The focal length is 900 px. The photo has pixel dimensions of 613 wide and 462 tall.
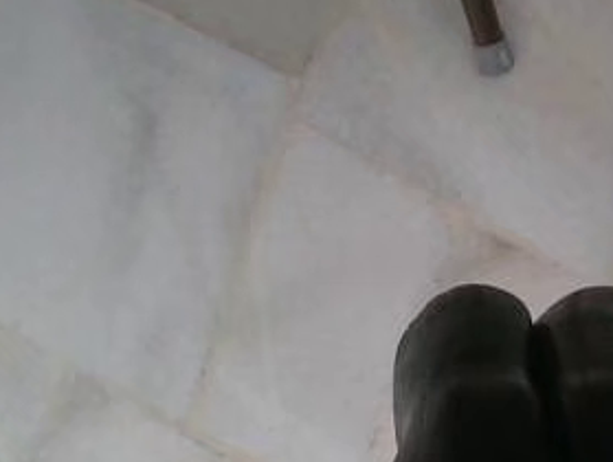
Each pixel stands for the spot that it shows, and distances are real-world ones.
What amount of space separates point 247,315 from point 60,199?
0.176 meters

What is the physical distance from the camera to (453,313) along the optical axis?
0.335 ft

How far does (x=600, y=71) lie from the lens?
61.3 centimetres

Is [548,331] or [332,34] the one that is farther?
[332,34]

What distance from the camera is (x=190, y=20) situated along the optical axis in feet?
2.352

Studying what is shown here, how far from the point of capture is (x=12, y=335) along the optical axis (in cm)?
77.2

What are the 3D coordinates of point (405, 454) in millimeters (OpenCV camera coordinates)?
(9, 20, 81)

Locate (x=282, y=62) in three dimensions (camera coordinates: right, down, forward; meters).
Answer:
(-0.015, -0.122, 0.691)

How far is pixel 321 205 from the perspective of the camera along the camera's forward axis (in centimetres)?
68.0

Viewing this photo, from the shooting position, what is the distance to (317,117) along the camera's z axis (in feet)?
2.235

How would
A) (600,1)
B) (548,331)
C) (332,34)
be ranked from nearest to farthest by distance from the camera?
(548,331)
(600,1)
(332,34)

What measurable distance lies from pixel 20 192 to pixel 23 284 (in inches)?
2.85

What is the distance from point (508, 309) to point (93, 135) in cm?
67.2

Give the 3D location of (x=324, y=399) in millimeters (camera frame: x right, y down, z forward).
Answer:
(14, 125, 680)

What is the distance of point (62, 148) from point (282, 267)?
200mm

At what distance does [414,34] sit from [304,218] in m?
0.155

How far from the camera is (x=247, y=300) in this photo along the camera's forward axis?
0.701 m

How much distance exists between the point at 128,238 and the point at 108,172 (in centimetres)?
5.3

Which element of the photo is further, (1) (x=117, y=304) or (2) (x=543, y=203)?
(1) (x=117, y=304)

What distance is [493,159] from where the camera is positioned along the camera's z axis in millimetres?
637

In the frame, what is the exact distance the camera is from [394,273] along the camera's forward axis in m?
0.661

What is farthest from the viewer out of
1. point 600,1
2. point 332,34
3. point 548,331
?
point 332,34

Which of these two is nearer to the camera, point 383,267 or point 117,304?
point 383,267
